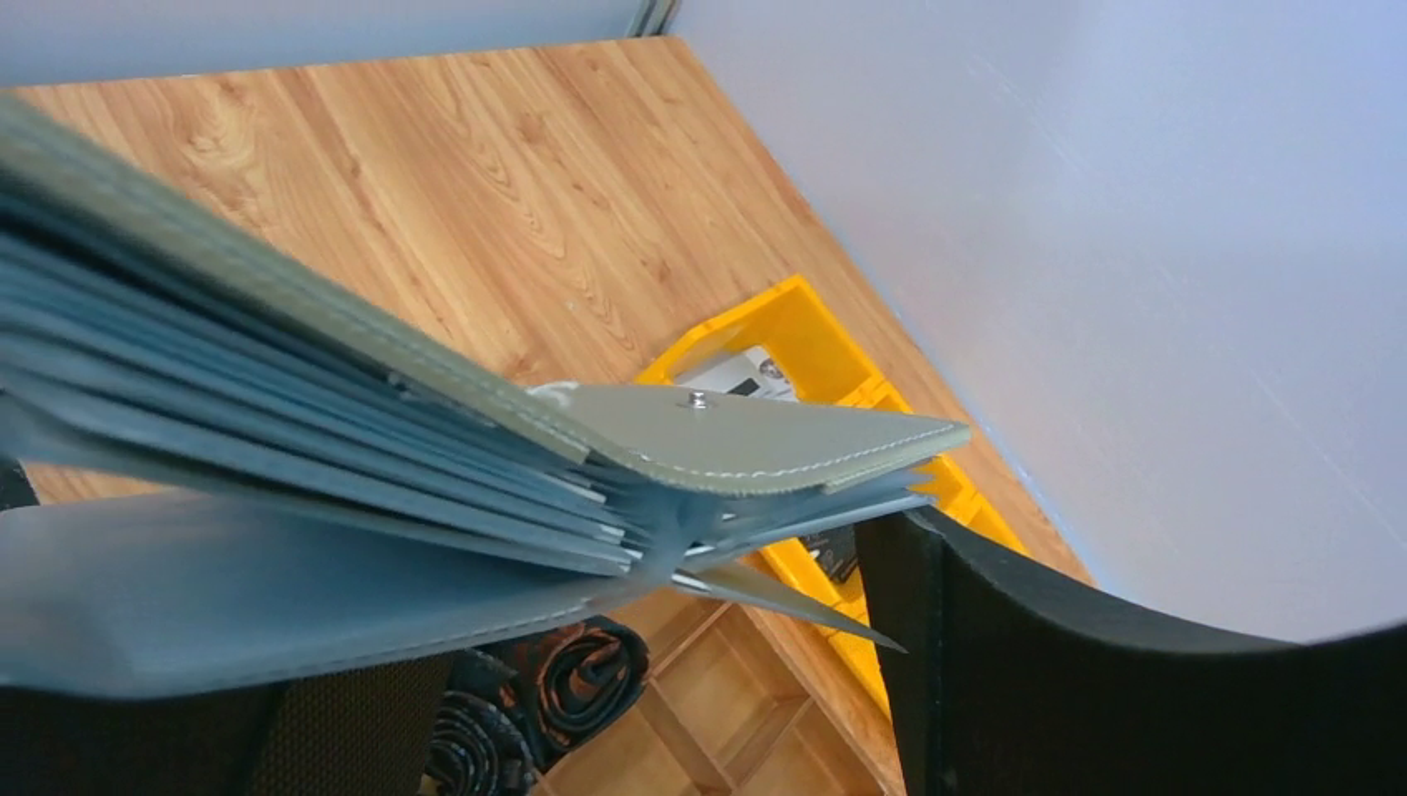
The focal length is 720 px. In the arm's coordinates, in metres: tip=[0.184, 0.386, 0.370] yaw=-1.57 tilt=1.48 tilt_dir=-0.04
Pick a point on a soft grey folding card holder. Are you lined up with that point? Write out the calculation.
Soft grey folding card holder: at (583, 513)
Going straight down, the gripper lands at: (668, 487)
Offset right in the image ≈ -0.033 m
Offset up in the image ≈ -0.036 m
Image right, in the arm's axes = (cos(yaw), sin(yaw)) = (cos(-1.57), sin(-1.57)) = (0.001, -1.000)
Image up, in the arm's axes = (-sin(yaw), cos(yaw)) = (1.000, 0.001)
Move = offset right × image right + offset up × image up = -0.033 × (0.001, -1.000) + (-0.036) × (1.000, 0.001) = (-0.036, 0.033) m
Target = tip + move = (0.184, 0.386) + (-0.036, 0.033) = (0.148, 0.419) m
Distance to move = √((-0.036)² + 0.033²) = 0.049 m
Lined up (within 0.02 m)? 0.049 ≥ 0.02, so no
